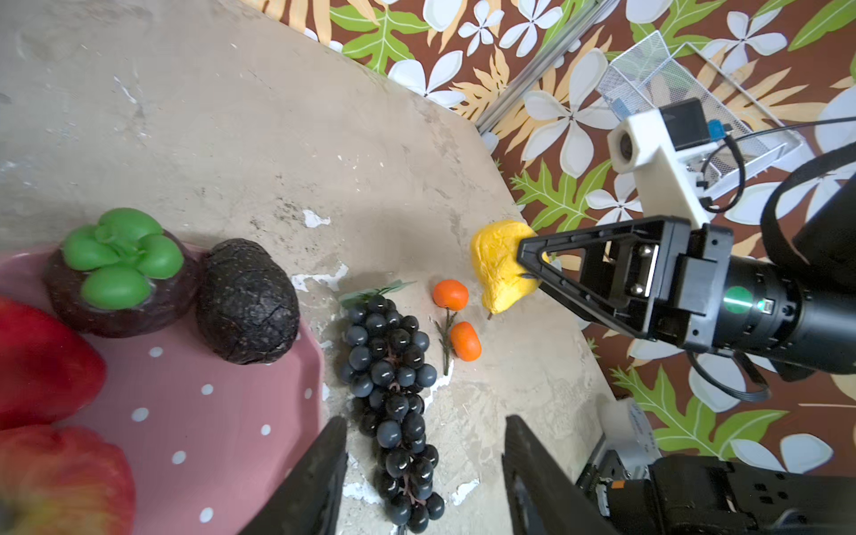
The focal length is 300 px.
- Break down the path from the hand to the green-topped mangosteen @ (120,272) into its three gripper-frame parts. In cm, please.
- Left 14.5 centimetres, up 2.1 centimetres, forward 6.3 centimetres
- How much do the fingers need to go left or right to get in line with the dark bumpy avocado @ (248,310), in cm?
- Left 10.4 centimetres
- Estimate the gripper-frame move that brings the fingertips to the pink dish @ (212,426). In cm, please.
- Left 13.1 centimetres, down 7.8 centimetres, forward 6.0 centimetres
